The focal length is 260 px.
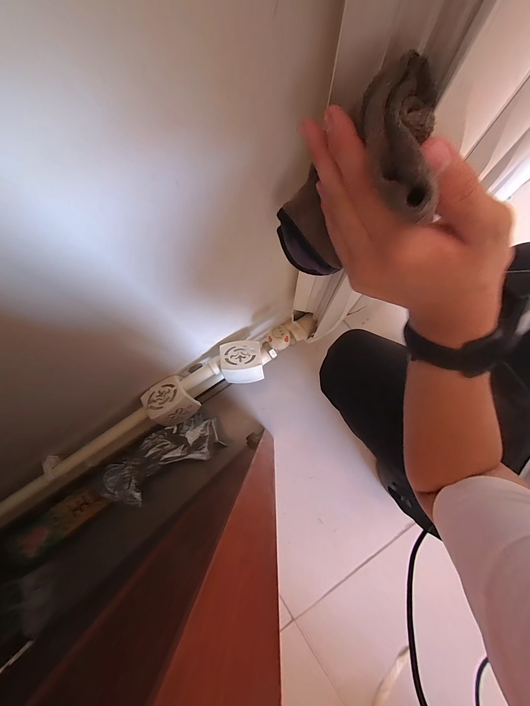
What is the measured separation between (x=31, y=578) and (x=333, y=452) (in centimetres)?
77.0

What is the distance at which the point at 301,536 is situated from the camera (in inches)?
24.88

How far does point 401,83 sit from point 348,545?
82.5 centimetres

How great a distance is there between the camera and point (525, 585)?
164 mm

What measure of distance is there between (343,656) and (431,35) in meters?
0.972

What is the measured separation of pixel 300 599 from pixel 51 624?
553 mm

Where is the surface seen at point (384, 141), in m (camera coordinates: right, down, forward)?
(0.055, -0.097, 0.120)

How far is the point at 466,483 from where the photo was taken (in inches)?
9.35

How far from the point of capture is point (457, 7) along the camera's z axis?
11.8 centimetres

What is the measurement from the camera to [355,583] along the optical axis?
63.9cm

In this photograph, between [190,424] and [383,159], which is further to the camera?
[190,424]

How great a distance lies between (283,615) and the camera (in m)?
0.596

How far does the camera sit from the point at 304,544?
2.057 feet

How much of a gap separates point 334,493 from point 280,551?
0.204m

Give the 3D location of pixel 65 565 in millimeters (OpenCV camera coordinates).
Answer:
(-487, 521, 639)

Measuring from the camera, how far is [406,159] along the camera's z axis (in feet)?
0.381

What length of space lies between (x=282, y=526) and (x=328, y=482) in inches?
6.78

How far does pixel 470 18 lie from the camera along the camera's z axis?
0.393ft

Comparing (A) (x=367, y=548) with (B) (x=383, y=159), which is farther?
(A) (x=367, y=548)

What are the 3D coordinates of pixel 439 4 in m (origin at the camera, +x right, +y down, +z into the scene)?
(0.079, -0.158, 0.118)
